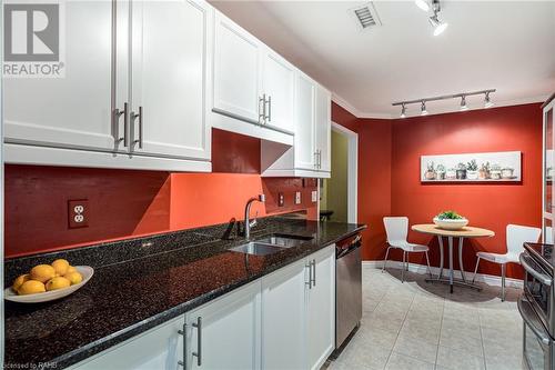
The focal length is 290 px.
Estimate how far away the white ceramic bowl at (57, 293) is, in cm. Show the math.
Edges: (4, 299), (94, 270)
True span ≈ 30.0 cm
Span in the image = √((94 - 4)² + (299 - 270)²) = 95 px
Depth = focal length × true span / span in the image = 290 × 30.0 / 95 = 91.6 cm
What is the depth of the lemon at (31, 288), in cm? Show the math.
Edges: (17, 290), (45, 287)
True span ≈ 8.9 cm
Span in the image = √((45 - 17)² + (290 - 287)²) = 28 px
Depth = focal length × true span / span in the image = 290 × 8.9 / 28 = 92.2 cm
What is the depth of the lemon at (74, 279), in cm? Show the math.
Edges: (69, 282), (81, 274)
True span ≈ 5.0 cm
Span in the image = √((81 - 69)² + (282 - 274)²) = 14 px
Depth = focal length × true span / span in the image = 290 × 5.0 / 14 = 103.6 cm
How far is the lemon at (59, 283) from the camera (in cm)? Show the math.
Edges: (45, 285), (70, 280)
True span ≈ 8.4 cm
Span in the image = √((70 - 45)² + (285 - 280)²) = 25 px
Depth = focal length × true span / span in the image = 290 × 8.4 / 25 = 97.4 cm
